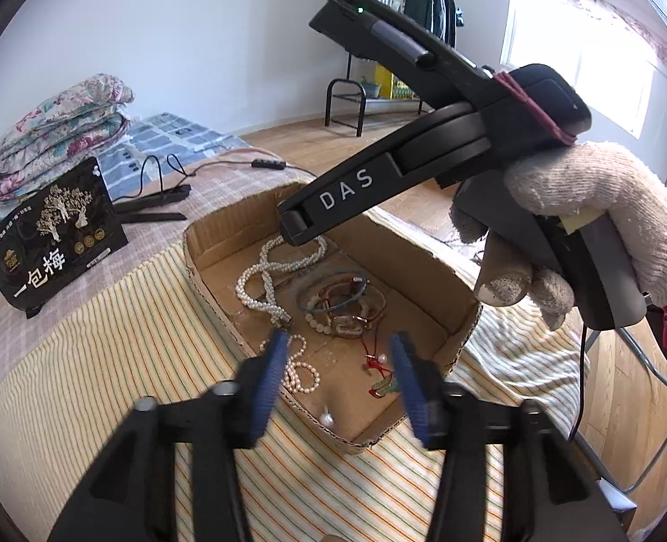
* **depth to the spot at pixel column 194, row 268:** 226 millimeters.
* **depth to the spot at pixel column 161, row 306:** 257 millimeters.
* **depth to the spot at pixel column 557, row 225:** 87 millimeters.
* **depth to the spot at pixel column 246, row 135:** 1603 millimeters.
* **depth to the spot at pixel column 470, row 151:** 71 millimeters.
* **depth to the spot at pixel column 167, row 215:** 373 millimeters.
